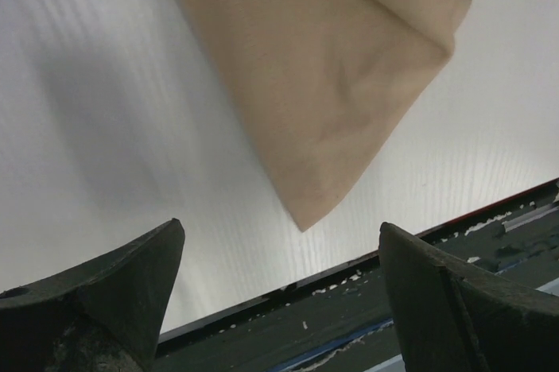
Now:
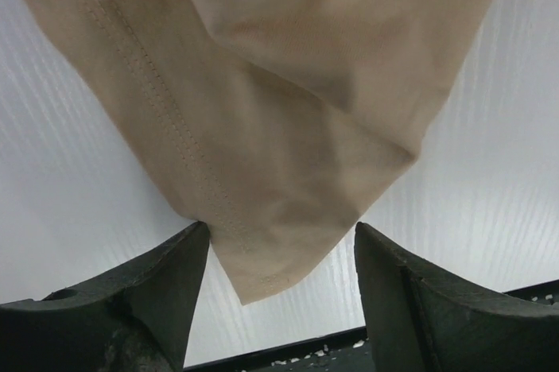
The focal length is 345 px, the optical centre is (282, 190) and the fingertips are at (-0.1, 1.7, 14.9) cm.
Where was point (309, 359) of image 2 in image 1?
[345, 284]
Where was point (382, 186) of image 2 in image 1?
[417, 89]
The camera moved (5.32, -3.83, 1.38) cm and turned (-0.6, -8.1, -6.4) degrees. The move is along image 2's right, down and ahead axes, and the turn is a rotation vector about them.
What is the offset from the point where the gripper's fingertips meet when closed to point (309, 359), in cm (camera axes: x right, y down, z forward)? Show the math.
In image 1: (345, 284)
Lens distortion: small
With the camera's turn undone = (345, 284) rotated by (0.6, 8.1, 6.4) degrees = (385, 293)
Shift in x = 385 - 309 = 76 px
Pixels from centre = 385 - 282 = 103 px
Depth = (focal length × move right - pixels from centre × move ahead) / shift = (345 × 5.32 - 103 × 1.38) / 76 = (1835.4 - 142.14) / 76 = 1693.26 / 76 = 22.3 cm
Right of the camera = (x - centre x) × depth / focal length = (309 - 282) × 22.3 / 345 = 1.7 cm
Down from the camera = (y - centre y) × depth / focal length = (359 - 190) × 22.3 / 345 = 10.9 cm
From the fingertips = (right, down, depth) - fingertips = (1.7, 10.9, 22.3) - (-0.1, 1.7, 14.9) = (1.8, 9.2, 7.4) cm
Is that point where the fingertips would close? no
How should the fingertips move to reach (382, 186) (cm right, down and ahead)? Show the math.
In image 1: (417, 89)
Lens distortion: small
With the camera's turn undone = (417, 89) rotated by (0.6, 8.1, 6.4) degrees = (489, 97)
Shift in x = 489 - 382 = 107 px
Pixels from centre = 489 - 282 = 207 px
Depth = (focal length × move right - pixels from centre × move ahead) / shift = (345 × 5.32 - 207 × 1.38) / 107 = (1835.4 - 285.66) / 107 = 1549.74 / 107 = 14.5 cm
Right of the camera = (x - centre x) × depth / focal length = (382 - 282) × 14.5 / 345 = 4.2 cm
Down from the camera = (y - centre y) × depth / focal length = (186 - 190) × 14.5 / 345 = -0.2 cm
From the fingertips = (right, down, depth) - fingertips = (4.2, -0.2, 14.5) - (-0.1, 1.7, 14.9) = (4.3, -1.9, -0.4) cm
Is that point where the fingertips would close? maybe
